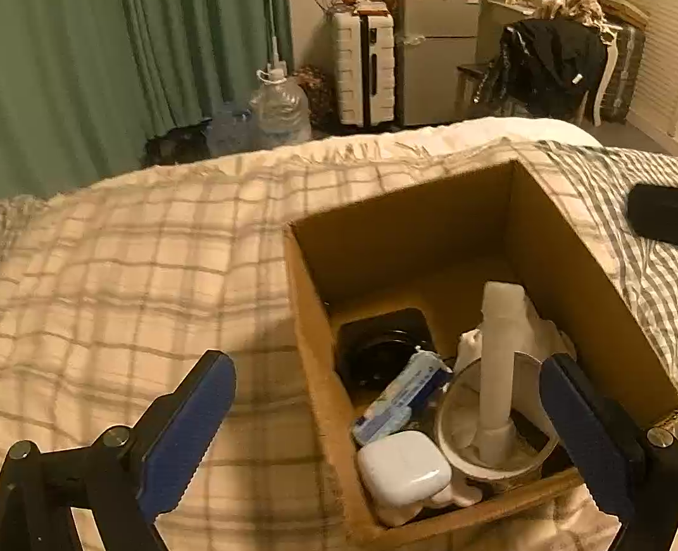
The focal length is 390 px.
[INFO] nearest pick (point [137, 31], point [474, 75]): point [474, 75]
[INFO] distance point [539, 94] to point [114, 156]: 184.7 centimeters
[INFO] point [463, 377] z-depth: 22.6 centimeters
[INFO] point [114, 156] depth from viewpoint: 159.6 centimeters
[INFO] straight-line distance point [474, 75] to point [463, 377]: 149.6 centimeters
[INFO] depth order point [473, 221] vs point [539, 94] - farther: point [539, 94]
